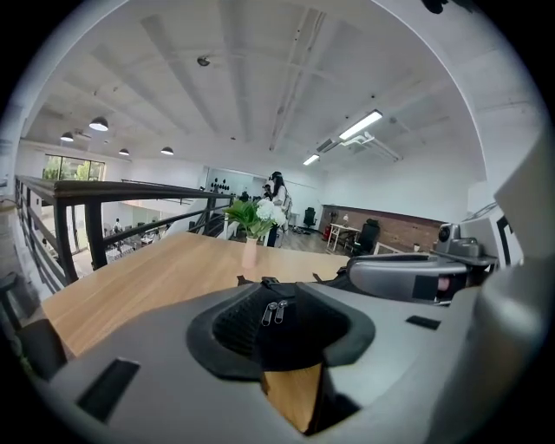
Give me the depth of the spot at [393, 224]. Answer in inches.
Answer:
98.0 in.
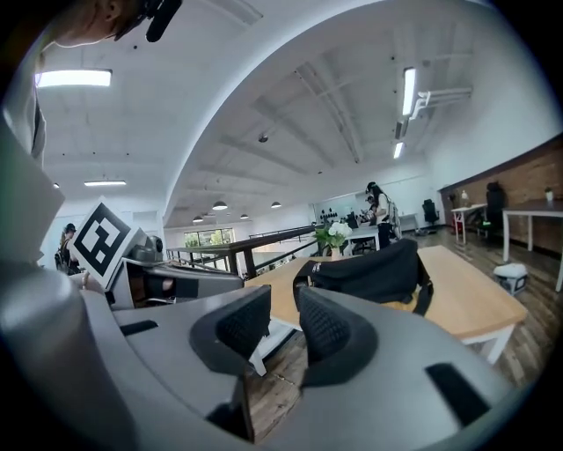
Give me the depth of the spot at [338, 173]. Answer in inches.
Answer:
218.1 in.
